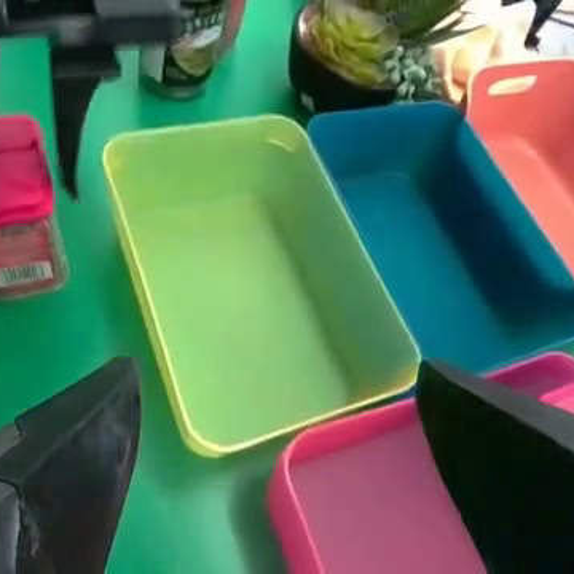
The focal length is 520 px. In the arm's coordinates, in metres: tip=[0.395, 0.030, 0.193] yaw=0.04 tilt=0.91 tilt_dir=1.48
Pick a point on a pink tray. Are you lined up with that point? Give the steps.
Pink tray: pixel (364, 512)
Going straight down, the gripper lands at: (199, 511)
Gap right in the picture ≈ 0.093 m
Gap up in the picture ≈ 0.002 m
Picture right, in the arm's axes = (cos(yaw), sin(yaw)) = (cos(0.04), sin(0.04)) = (0.999, 0.040)
Picture up, in the arm's axes = (-sin(yaw), cos(yaw)) = (-0.040, 0.999)
Move = gap right · picture right + gap up · picture up = 0.093 · (0.999, 0.040) + 0.002 · (-0.040, 0.999) = (0.093, 0.006) m
Goal = tip + move = (0.395, 0.030) + (0.093, 0.006) = (0.488, 0.036) m
Length of the move = √(0.093² + 0.006²) = 0.093 m
Lined up (within 0.02 m)? 0.093 ≥ 0.02, so no
